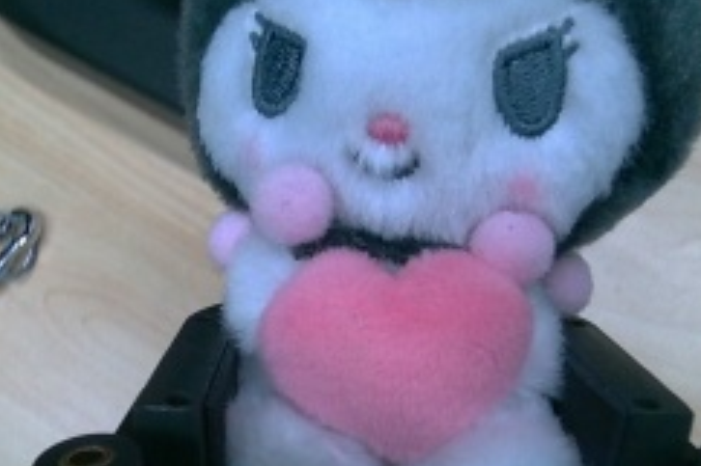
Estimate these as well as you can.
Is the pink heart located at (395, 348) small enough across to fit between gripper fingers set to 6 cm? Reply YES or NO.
YES
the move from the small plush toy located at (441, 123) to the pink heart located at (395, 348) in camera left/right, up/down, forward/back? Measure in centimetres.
0.5 to the left, 2.5 down, 0.0 back
